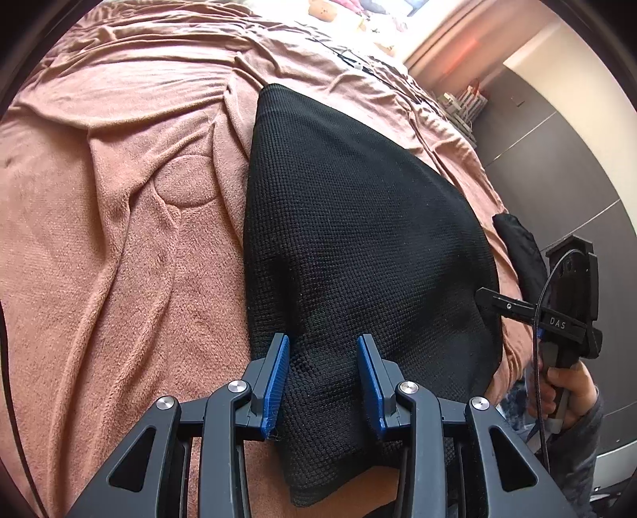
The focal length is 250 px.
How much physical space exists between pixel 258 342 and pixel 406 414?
7.8cm

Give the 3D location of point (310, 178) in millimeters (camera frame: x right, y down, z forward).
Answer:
(-6, -64, 151)

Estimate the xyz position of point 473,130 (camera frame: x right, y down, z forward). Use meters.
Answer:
(1.179, -1.115, 1.349)

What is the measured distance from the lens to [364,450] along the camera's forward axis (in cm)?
10.2

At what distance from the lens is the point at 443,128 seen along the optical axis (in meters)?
0.507

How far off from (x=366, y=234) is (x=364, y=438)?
122 mm

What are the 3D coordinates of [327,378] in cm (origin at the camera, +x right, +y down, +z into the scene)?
(0.4, 5.0, 11.2)

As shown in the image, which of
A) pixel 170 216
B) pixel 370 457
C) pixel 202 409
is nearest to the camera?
pixel 202 409

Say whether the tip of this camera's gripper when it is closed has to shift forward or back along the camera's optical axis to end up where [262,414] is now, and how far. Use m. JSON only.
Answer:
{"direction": "back", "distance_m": 0.062}

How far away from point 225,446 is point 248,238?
0.106 m

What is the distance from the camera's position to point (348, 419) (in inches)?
4.18

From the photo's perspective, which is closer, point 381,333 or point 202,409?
point 202,409

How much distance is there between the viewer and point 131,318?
0.096 metres

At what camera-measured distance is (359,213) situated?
0.523ft

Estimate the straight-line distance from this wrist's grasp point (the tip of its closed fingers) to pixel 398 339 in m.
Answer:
0.048

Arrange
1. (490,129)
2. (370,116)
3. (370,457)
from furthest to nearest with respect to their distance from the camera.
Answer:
(490,129) → (370,116) → (370,457)

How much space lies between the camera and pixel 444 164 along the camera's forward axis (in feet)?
1.463

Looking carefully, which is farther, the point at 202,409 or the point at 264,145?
the point at 264,145

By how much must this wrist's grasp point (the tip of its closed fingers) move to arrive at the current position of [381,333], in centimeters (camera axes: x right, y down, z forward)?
(3.5, -0.2, 0.2)

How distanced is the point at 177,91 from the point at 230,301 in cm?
24.2

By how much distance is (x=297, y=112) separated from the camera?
0.177 metres

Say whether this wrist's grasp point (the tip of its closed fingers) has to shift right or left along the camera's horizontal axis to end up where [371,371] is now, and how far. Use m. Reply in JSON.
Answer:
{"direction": "right", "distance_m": 0.021}

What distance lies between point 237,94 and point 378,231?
0.232 m

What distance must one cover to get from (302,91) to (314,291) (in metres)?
0.332

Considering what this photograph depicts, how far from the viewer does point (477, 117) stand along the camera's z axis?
128.5 cm

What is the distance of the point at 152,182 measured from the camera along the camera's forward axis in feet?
0.424

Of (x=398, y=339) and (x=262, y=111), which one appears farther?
(x=262, y=111)
